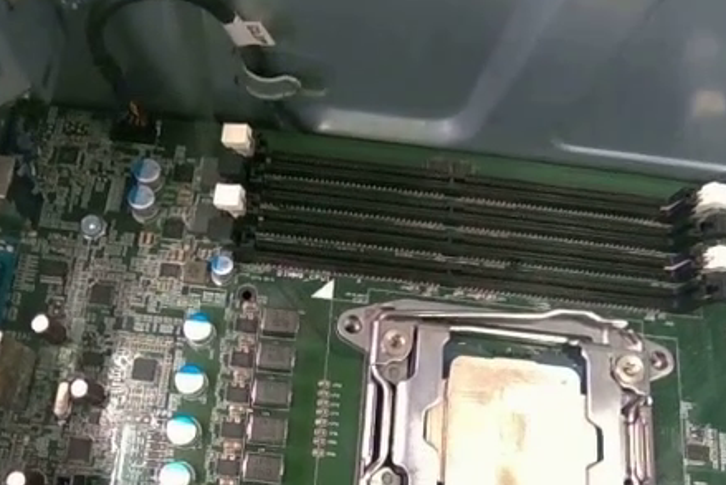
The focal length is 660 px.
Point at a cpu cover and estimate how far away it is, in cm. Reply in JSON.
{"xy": [630, 451], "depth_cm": 18.5}
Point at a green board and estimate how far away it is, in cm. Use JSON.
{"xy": [149, 293], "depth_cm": 19.6}
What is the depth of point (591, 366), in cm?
19.0
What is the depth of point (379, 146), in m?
0.214
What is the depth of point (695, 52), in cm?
16.3
